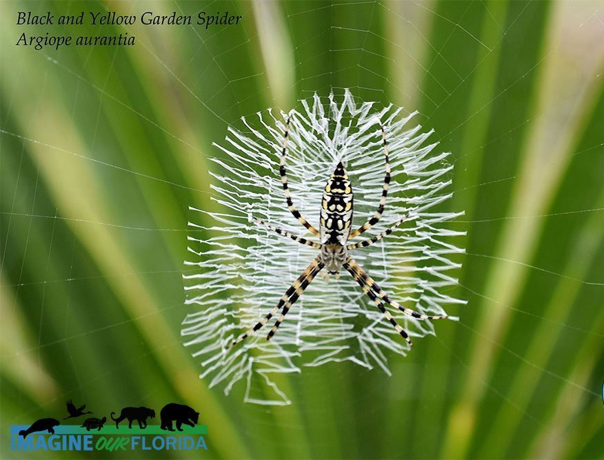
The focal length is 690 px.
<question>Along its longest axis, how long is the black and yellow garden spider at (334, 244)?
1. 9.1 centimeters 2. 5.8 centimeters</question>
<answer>2</answer>
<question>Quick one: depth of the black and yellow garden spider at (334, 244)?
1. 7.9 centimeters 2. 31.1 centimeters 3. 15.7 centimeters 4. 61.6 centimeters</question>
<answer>3</answer>
